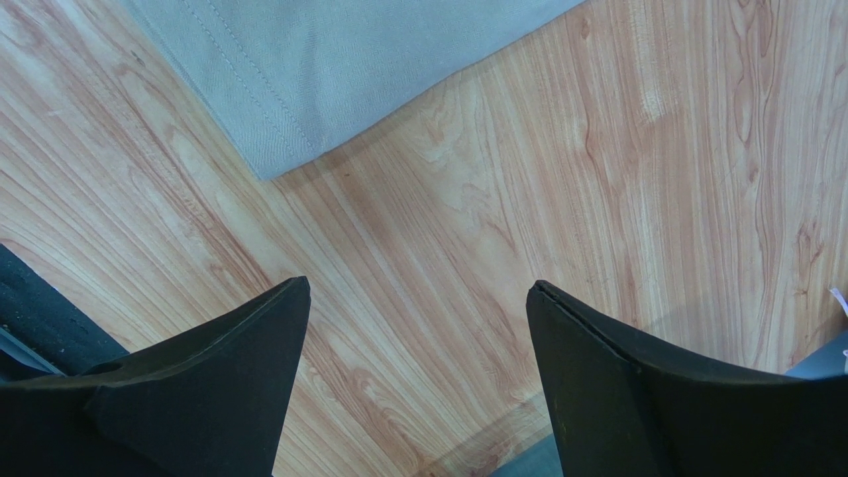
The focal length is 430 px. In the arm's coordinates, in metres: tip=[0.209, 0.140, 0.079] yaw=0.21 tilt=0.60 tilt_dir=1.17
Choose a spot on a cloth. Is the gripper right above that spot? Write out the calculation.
Cloth: pixel (301, 68)
Spot straight below the gripper: (367, 223)
Error right in the picture: about -0.024 m
Error up in the picture: about 0.071 m
Picture right, in the arm's axes = (cos(yaw), sin(yaw)) = (cos(0.21), sin(0.21)) = (0.978, 0.208)
Picture up, in the arm's axes = (-sin(yaw), cos(yaw)) = (-0.208, 0.978)
Move = error right * picture right + error up * picture up = -0.024 * (0.978, 0.208) + 0.071 * (-0.208, 0.978) = (-0.038, 0.064) m
New position = tip + move = (0.209, 0.140) + (-0.038, 0.064) = (0.171, 0.204) m
Distance to move = sqrt((-0.038)^2 + 0.064^2) = 0.074 m
Lined up (within 0.02 m)? 0.074 >= 0.02, so no
